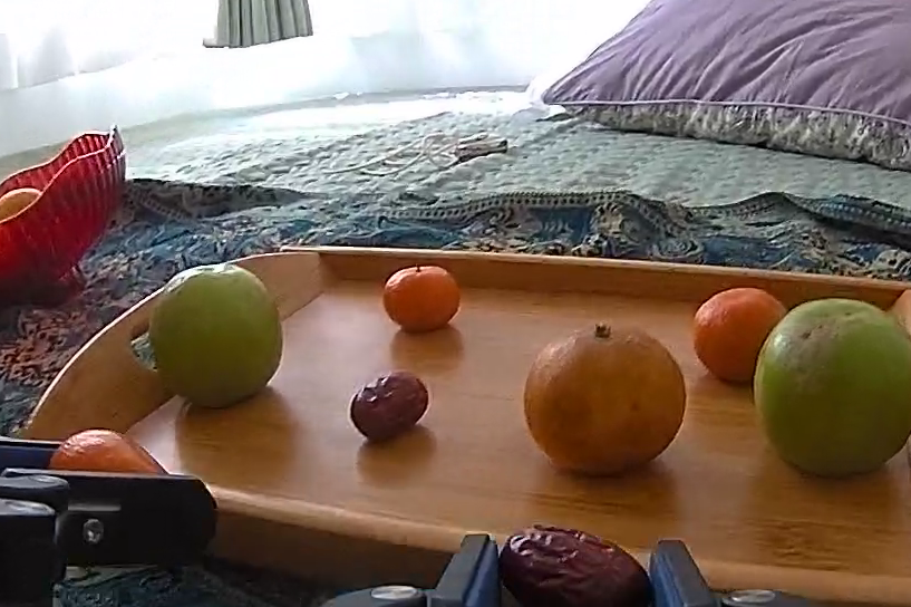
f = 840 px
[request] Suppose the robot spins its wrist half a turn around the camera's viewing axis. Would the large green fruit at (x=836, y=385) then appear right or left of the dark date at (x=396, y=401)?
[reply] left
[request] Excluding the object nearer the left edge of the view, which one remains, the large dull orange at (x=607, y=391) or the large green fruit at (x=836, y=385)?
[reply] the large green fruit
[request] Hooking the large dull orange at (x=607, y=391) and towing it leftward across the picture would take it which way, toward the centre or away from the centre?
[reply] toward the centre
